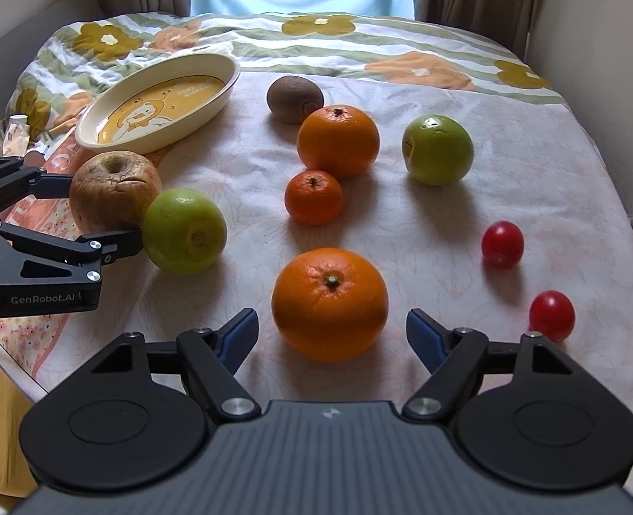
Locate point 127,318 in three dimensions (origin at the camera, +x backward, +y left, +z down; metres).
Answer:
(-0.178, 0.122, 0.041)

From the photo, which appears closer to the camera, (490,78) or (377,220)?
(377,220)

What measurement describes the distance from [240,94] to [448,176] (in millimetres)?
243

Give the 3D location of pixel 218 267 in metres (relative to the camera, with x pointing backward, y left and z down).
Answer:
(-0.197, 0.063, 0.006)

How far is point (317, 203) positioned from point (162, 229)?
0.095m

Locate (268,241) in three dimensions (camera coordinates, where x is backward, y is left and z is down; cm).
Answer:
(-20.7, 3.2, -1.1)

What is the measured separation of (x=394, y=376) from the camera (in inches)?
6.16

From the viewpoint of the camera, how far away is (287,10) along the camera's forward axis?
3.934ft

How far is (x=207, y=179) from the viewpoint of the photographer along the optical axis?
240 millimetres

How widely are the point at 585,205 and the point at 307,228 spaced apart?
0.252m

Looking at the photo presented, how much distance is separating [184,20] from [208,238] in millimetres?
1444

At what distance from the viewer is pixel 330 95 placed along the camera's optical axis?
0.302 metres

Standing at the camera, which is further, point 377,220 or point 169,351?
point 377,220

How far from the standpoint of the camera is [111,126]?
0.968ft

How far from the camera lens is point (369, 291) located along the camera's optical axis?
0.465 ft

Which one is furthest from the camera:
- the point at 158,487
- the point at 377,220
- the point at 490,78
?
the point at 490,78

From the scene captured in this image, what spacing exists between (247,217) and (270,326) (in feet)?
0.268

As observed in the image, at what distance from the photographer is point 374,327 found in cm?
14.2

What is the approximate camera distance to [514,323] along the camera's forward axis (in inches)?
6.54

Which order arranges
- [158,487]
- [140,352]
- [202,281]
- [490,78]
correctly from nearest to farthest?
[158,487] → [140,352] → [202,281] → [490,78]

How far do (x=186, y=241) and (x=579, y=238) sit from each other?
0.288 m

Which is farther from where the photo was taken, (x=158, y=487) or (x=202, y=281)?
(x=202, y=281)

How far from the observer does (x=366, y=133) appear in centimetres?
20.6
